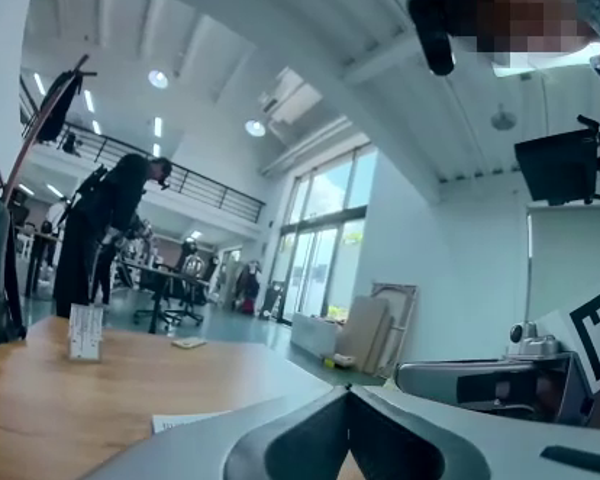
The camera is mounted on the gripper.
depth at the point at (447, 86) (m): 1.43
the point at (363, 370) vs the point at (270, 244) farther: point at (270, 244)
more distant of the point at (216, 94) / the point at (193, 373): point at (216, 94)
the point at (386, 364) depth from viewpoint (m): 2.25
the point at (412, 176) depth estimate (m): 2.39
